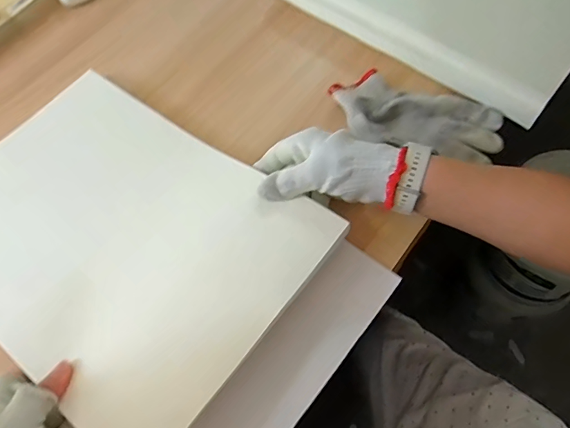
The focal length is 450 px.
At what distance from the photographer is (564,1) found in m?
0.662

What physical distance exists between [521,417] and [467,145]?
0.339m

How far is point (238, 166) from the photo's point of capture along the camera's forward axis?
1.517 ft

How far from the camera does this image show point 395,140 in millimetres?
485

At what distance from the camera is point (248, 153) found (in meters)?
0.532

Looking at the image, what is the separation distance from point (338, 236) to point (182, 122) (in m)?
0.249

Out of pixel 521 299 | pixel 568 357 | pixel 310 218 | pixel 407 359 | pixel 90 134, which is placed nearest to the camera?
pixel 310 218

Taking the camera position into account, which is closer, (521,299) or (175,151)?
(175,151)

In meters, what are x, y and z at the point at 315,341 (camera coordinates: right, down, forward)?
(0.030, 0.122, 0.425)

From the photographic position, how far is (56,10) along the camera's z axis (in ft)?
2.012

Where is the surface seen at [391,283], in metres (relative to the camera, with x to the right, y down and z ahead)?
(0.103, 0.067, 0.422)

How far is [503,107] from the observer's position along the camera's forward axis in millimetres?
486

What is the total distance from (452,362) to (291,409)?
343 millimetres

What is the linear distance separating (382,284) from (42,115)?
42.8 cm

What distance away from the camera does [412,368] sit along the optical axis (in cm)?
65.7

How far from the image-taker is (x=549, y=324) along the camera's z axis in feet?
3.490

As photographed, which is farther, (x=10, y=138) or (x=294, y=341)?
(x=10, y=138)

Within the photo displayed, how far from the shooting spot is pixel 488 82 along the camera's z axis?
1.582ft

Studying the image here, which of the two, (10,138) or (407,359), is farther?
(407,359)

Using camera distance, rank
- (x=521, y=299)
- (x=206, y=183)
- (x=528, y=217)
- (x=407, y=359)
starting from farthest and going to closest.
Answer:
1. (x=521, y=299)
2. (x=407, y=359)
3. (x=206, y=183)
4. (x=528, y=217)

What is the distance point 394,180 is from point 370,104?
0.486 feet

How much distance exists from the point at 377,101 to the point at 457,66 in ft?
0.310

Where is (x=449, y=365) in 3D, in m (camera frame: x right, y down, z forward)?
(0.243, 0.222, 0.640)
